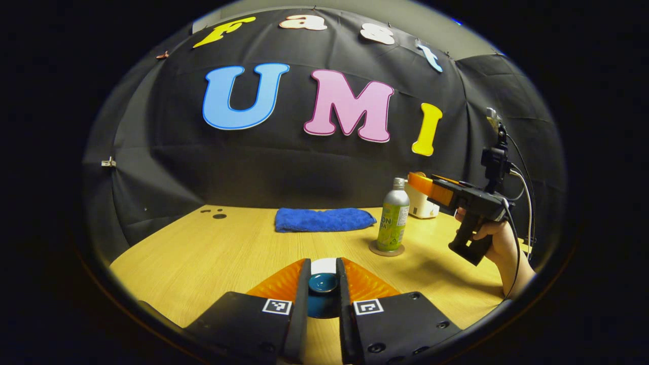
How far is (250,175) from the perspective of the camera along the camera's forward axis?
1.889 feet

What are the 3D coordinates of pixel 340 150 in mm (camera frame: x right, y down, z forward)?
(68, -154, 631)

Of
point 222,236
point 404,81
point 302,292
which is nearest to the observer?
point 302,292

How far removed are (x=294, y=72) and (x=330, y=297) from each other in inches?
28.27

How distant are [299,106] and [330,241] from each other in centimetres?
53.4

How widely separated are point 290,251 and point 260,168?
0.379 m

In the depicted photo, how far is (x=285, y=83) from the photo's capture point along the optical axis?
1.589 ft

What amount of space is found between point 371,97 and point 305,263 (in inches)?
28.35

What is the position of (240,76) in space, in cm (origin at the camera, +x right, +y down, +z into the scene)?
(-31.9, -46.8, 41.2)

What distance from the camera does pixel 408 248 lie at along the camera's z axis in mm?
359

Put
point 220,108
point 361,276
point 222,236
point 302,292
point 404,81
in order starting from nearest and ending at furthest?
point 302,292 → point 361,276 → point 222,236 → point 220,108 → point 404,81

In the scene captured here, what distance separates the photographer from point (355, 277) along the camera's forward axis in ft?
0.328

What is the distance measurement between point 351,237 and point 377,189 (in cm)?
36.7

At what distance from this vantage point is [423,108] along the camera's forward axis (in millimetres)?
641

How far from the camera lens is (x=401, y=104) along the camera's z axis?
62.2 cm

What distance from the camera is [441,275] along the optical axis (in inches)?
8.52

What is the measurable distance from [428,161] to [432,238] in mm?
516

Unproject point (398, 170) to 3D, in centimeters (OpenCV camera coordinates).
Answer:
(36.0, -7.7, 72.0)

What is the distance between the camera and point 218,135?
0.479m

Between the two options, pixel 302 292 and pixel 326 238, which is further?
pixel 326 238

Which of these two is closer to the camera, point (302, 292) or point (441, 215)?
point (302, 292)

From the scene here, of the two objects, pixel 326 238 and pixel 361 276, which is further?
pixel 326 238

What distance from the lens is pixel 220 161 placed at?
0.524 m
